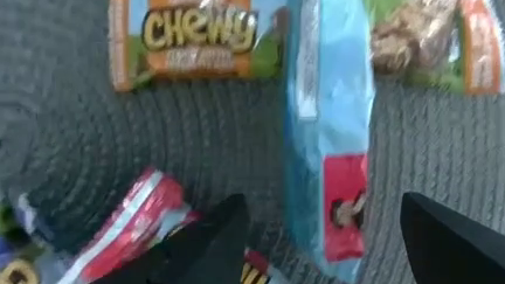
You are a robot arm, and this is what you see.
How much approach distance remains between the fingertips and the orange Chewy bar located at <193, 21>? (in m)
About 0.023 m.
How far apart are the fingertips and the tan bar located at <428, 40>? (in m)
About 0.066 m.
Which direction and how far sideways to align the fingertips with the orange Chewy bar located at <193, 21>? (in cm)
Left by 4.1 cm.
